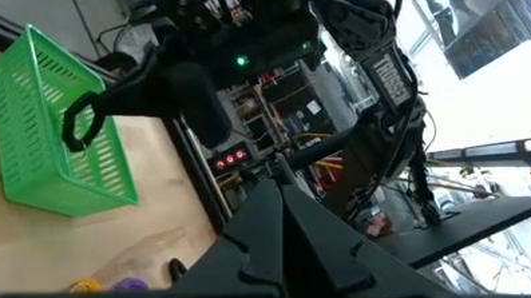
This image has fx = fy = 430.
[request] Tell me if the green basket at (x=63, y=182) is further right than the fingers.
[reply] no
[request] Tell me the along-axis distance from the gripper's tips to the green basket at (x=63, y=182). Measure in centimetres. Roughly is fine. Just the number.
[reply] 19
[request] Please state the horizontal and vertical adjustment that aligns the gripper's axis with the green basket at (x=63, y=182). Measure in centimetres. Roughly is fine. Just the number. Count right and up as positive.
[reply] [-15, -9]
